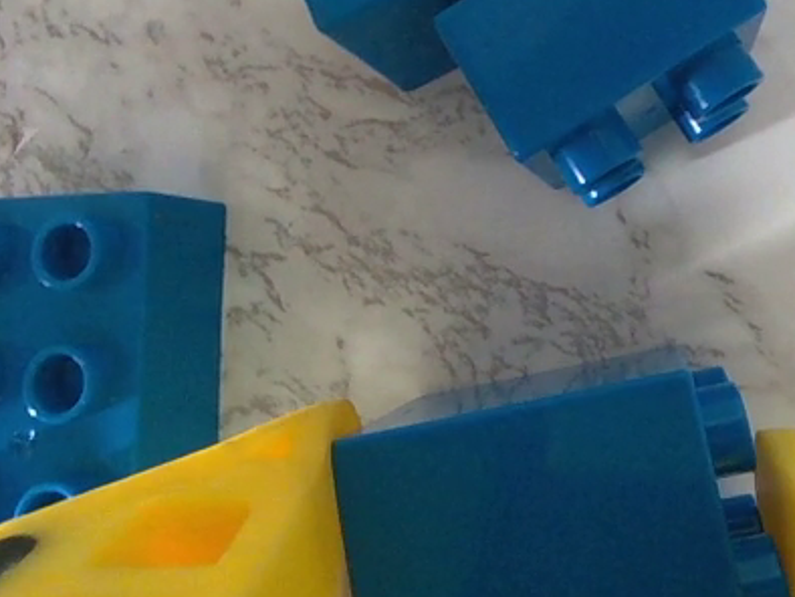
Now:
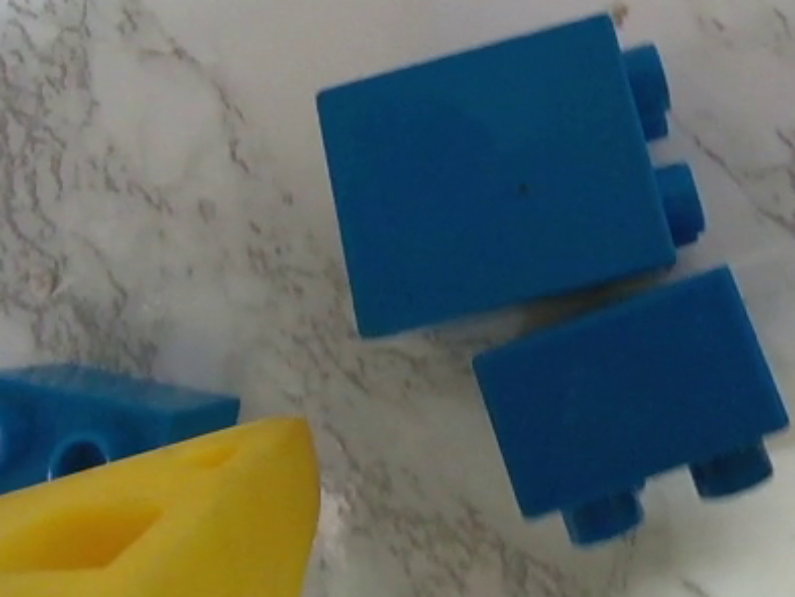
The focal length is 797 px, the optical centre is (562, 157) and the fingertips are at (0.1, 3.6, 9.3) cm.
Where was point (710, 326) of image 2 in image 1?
out of view
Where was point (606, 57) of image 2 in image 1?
out of view
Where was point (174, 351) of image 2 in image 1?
[149, 175]
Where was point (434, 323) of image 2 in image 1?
out of view
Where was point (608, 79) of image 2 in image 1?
out of view
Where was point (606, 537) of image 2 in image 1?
[609, 176]
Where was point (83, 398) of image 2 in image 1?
[56, 195]
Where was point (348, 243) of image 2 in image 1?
out of view
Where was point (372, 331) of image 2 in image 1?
[330, 14]
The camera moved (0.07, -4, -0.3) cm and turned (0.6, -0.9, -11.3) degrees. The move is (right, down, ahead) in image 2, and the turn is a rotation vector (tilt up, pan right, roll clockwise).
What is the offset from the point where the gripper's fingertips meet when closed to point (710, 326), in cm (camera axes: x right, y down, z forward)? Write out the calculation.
Same point in image 1: out of view, so can't triangulate
Estimated depth ≈ 8.9 cm
Right of the camera = (x - centre x) × depth / focal length = (710 - 562) × 8.9 / 797 = 1.7 cm
Down from the camera = (y - centre y) × depth / focal length = (326 - 157) × 8.9 / 797 = 1.9 cm
Offset = (right, down, depth) - fingertips = (1.7, 1.9, 8.9) - (0.1, 3.6, 9.3) = (1.6, -1.7, -0.4) cm
Between the fingers? maybe
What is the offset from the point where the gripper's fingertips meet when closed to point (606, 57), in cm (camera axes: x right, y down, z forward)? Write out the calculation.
Same point in image 1: out of view, so can't triangulate
Estimated depth ≈ 9.6 cm
Right of the camera = (x - centre x) × depth / focal length = (606 - 562) × 9.6 / 797 = 0.5 cm
Down from the camera = (y - centre y) × depth / focal length = (57 - 157) × 9.6 / 797 = -1.2 cm
Offset = (right, down, depth) - fingertips = (0.5, -1.2, 9.6) - (0.1, 3.6, 9.3) = (0.4, -4.8, 0.3) cm
Between the fingers? no
